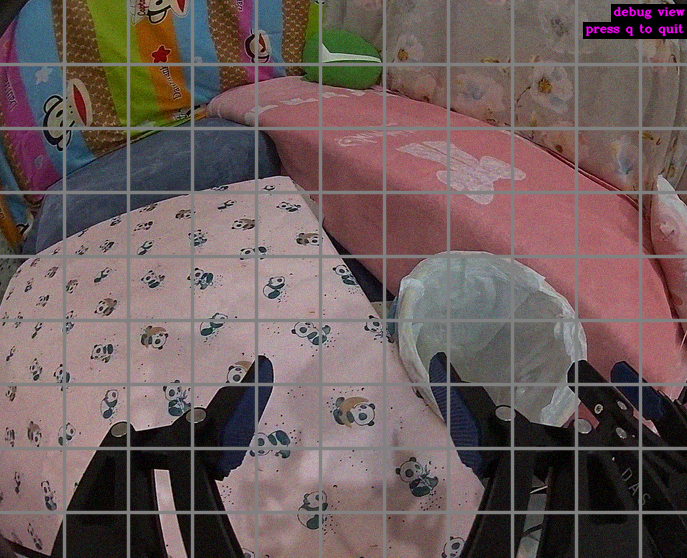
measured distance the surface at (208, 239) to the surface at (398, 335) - 0.282 m.
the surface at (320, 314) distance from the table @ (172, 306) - 0.172 m.
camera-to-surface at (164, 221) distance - 0.390 m.
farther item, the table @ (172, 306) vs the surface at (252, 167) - The surface at (252, 167).
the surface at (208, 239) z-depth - 0.364 m.
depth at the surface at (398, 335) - 0.264 m.
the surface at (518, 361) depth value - 0.365 m.
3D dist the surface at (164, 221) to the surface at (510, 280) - 0.535 m.
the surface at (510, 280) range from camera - 0.355 m.
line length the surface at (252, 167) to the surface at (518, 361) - 0.784 m.
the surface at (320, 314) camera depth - 0.293 m.
